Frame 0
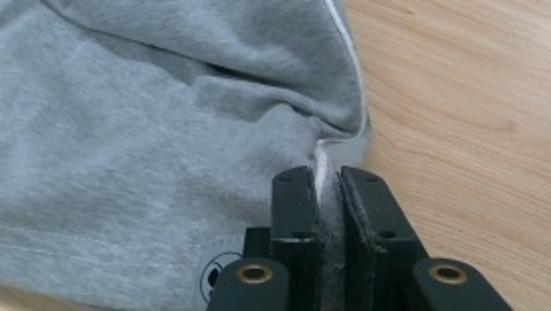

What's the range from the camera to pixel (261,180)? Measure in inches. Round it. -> 6
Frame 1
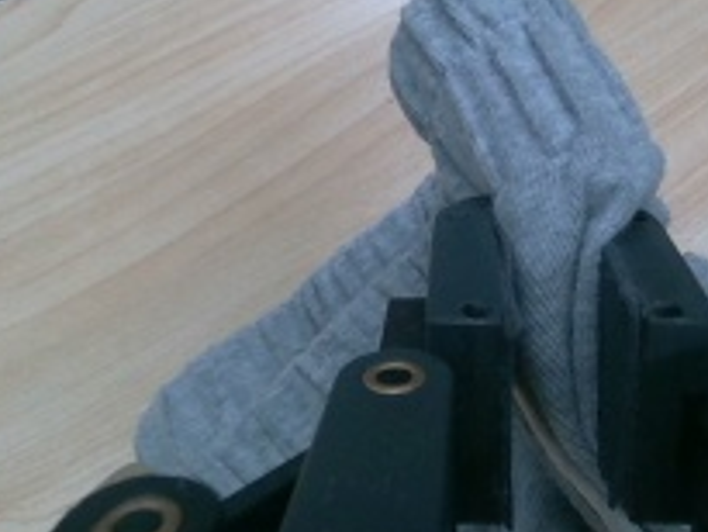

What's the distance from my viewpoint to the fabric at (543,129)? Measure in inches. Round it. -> 5
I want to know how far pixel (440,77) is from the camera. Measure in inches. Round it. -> 5
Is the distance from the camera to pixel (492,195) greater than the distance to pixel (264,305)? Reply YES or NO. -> NO
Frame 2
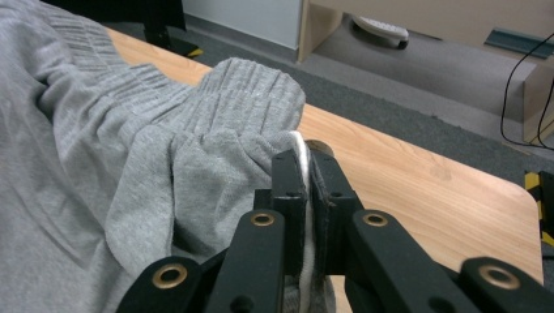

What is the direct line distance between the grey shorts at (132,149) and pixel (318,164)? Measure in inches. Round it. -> 5
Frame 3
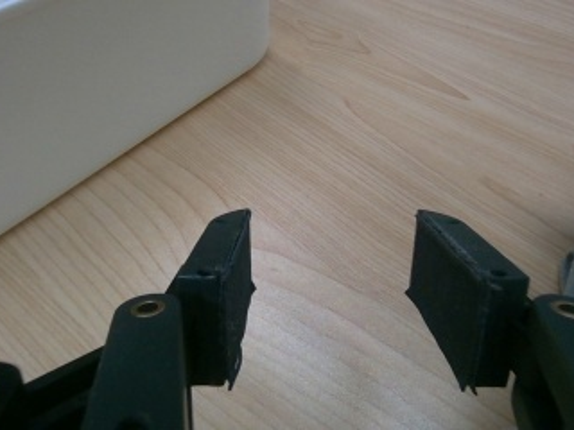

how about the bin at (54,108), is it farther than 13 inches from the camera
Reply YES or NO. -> NO
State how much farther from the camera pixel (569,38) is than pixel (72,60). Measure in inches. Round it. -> 4
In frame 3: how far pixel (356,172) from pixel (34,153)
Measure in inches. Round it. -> 6
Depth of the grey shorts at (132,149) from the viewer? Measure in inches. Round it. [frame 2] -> 6
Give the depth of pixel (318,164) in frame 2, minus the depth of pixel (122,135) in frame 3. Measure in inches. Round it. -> -4
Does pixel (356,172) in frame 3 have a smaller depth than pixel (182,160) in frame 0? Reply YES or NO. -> NO
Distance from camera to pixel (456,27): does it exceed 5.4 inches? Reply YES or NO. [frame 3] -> YES
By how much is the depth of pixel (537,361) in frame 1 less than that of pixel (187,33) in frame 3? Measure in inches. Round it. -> 4
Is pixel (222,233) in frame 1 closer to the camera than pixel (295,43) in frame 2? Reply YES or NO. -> YES
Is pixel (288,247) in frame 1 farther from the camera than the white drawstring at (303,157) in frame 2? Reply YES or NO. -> YES
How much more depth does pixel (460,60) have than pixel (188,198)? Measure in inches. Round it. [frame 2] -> 61
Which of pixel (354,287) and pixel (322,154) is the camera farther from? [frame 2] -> pixel (322,154)
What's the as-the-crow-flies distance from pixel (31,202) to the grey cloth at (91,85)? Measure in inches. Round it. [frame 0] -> 3
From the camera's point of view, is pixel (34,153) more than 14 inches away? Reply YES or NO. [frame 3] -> NO
